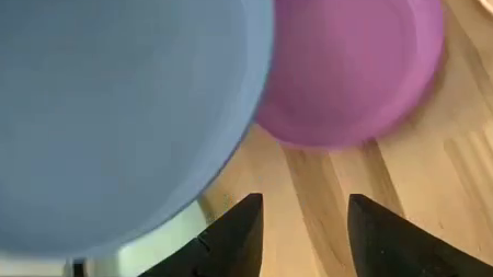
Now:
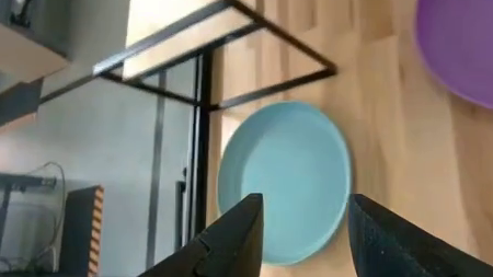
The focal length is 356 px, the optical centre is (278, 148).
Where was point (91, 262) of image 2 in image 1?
out of view
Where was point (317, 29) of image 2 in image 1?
hidden
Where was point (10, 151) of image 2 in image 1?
out of view
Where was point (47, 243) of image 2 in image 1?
out of view
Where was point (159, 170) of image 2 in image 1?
hidden
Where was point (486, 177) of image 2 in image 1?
[324, 212]
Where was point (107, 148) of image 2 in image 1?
hidden
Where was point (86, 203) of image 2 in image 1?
out of view
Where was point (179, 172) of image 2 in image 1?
hidden
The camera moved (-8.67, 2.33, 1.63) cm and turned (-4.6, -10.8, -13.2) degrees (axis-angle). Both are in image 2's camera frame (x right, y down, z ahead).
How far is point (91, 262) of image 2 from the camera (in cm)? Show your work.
Match in image 1: out of view, so can't triangulate
Estimated depth ≈ 224.7 cm
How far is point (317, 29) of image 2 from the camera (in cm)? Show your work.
Match in image 1: hidden, so can't triangulate
Estimated depth ≈ 43.7 cm
